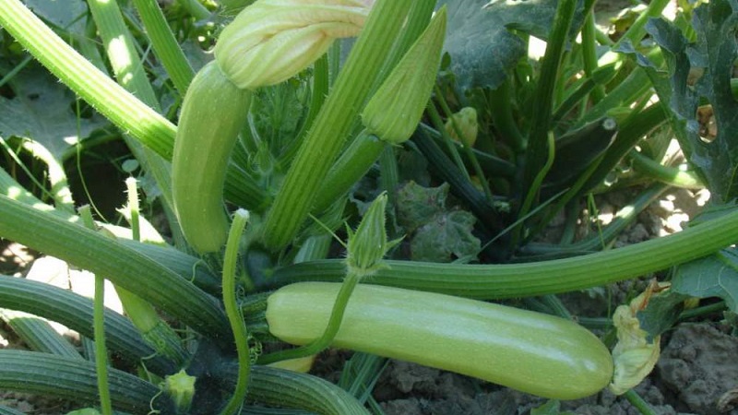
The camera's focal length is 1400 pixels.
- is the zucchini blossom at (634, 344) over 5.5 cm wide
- no
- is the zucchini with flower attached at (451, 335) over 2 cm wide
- yes
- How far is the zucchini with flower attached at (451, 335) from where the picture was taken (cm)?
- 76.5 cm.
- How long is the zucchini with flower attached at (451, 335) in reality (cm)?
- I make the zucchini with flower attached at (451, 335) about 19.3 cm.
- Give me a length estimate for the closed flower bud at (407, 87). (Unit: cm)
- Somewhere around 7.8 cm.
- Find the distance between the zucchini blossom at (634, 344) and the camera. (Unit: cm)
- Looks like 79.6 cm.
